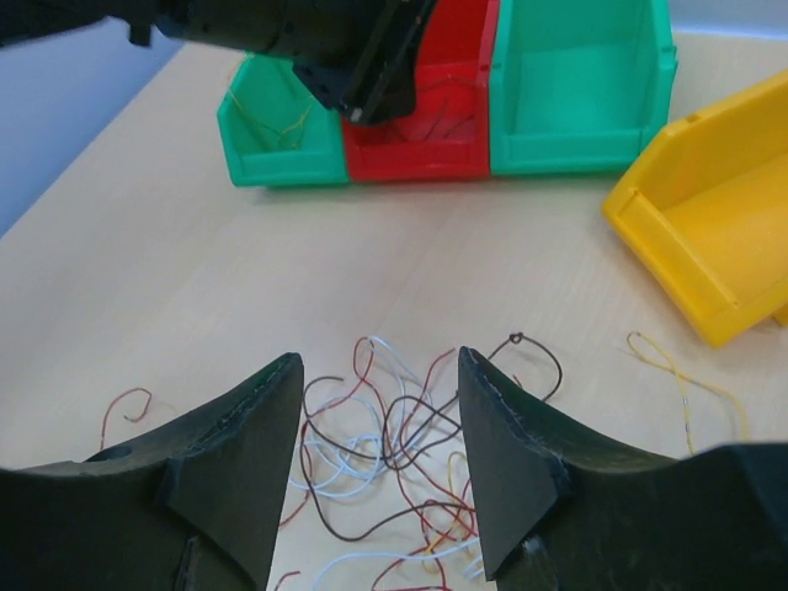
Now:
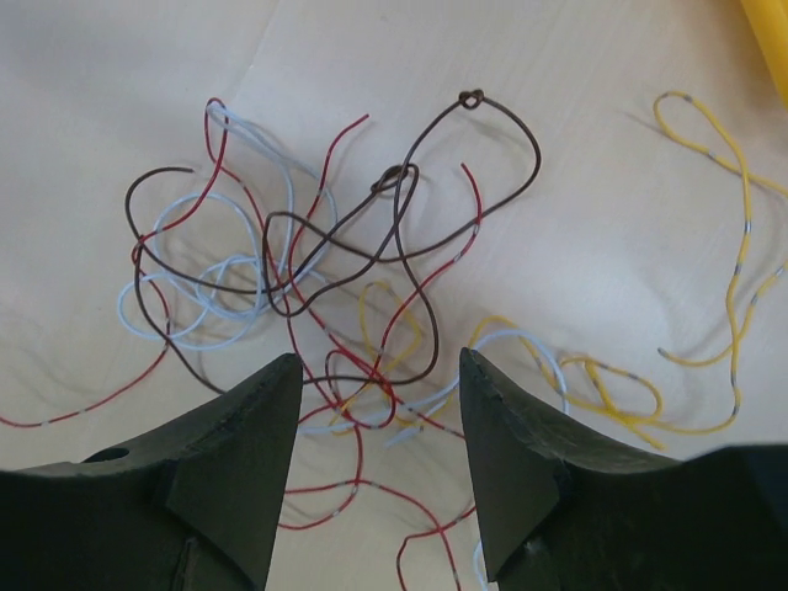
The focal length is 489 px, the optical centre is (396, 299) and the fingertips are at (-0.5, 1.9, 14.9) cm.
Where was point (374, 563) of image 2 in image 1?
out of view
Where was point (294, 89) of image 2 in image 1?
[410, 334]
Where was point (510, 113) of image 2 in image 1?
[542, 346]
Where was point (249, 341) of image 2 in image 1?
[367, 492]
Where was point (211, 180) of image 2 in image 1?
[358, 382]
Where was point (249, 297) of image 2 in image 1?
[369, 463]
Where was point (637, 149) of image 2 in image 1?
[624, 368]
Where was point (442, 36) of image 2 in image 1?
[498, 304]
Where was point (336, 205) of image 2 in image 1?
[432, 402]
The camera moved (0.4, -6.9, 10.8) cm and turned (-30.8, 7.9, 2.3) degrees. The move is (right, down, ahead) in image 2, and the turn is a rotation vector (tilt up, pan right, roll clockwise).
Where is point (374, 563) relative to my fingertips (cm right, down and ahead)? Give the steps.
Match in image 1: out of view, so can't triangulate
Estimated depth ≈ 22.0 cm
Right of the camera = (x − centre x) × depth ÷ focal length = (374 − 396) × 22.0 ÷ 489 = -1.0 cm
Down from the camera = (y − centre y) × depth ÷ focal length = (563 − 299) × 22.0 ÷ 489 = 11.9 cm
From the fingertips = (right, down, depth) − fingertips = (-1.0, 11.9, 22.0) − (-0.5, 1.9, 14.9) = (-0.5, 10.0, 7.1) cm
If I closed now, would that point be between the fingertips? no
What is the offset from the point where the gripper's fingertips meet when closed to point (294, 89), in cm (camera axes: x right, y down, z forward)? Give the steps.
Match in image 1: (410, 334)
Lens distortion: small
With the camera's turn undone = (410, 334) rotated by (30.8, -7.9, -2.3) degrees = (334, 53)
Shift in x = 334 − 294 = 40 px
Pixels from centre = 334 − 396 = -62 px
Depth = (focal length × move right − pixels from centre × move ahead) ÷ shift = (489 × 0.4 − (-62) × 10.8) ÷ 40 = (195.6 − (-669.6)) ÷ 40 = 865.2 ÷ 40 = 21.6 cm
Right of the camera = (x − centre x) × depth ÷ focal length = (294 − 396) × 21.6 ÷ 489 = -4.5 cm
Down from the camera = (y − centre y) × depth ÷ focal length = (89 − 299) × 21.6 ÷ 489 = -9.3 cm
From the fingertips = (right, down, depth) − fingertips = (-4.5, -9.3, 21.6) − (-0.5, 1.9, 14.9) = (-4.0, -11.2, 6.7) cm
If I closed now, would that point be between the fingertips? no
